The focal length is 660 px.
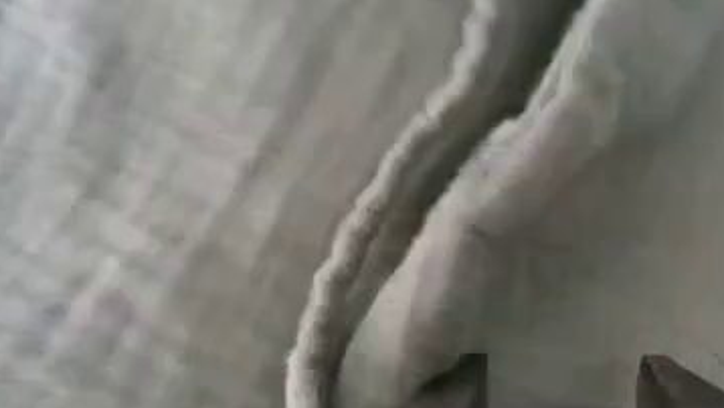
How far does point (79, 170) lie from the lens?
0.13 metres

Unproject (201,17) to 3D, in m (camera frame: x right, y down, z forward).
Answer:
(-0.029, -0.034, 0.132)

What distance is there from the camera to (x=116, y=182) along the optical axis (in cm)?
12.9

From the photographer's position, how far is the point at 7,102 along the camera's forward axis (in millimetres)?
136

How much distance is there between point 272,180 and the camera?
0.12m

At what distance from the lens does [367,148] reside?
4.86 inches

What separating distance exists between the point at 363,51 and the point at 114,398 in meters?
0.07

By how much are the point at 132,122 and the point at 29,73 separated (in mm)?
22

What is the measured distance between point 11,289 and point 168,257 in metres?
0.03

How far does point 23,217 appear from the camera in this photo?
0.13m

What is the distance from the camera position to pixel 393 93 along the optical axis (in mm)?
125

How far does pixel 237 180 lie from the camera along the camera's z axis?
12.5 centimetres

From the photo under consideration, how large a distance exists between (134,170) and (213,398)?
4.4 cm

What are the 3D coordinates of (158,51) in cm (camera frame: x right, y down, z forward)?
(-3.7, -2.8, 13.3)

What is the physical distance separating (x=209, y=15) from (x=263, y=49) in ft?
0.04

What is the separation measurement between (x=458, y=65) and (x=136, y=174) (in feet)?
0.20

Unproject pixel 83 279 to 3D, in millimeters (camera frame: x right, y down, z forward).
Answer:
(-47, 14, 123)

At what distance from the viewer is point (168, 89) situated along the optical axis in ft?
0.43
